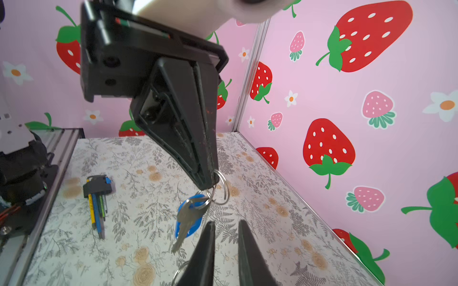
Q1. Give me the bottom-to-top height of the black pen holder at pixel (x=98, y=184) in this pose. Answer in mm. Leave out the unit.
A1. 26

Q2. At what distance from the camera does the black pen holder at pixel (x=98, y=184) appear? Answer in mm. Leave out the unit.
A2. 431

